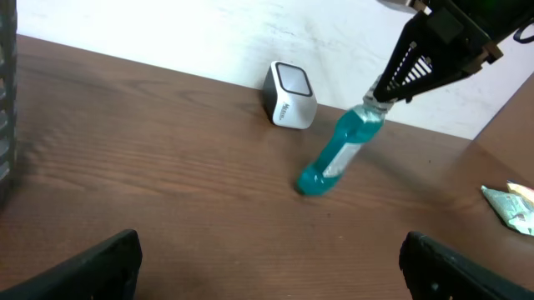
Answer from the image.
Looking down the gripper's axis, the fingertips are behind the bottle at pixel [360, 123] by 219 millimeters.
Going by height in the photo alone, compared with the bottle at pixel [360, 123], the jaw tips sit lower.
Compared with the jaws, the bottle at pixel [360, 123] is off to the right.
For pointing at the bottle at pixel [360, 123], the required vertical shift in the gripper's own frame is down.
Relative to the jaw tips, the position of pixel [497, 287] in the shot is lower.
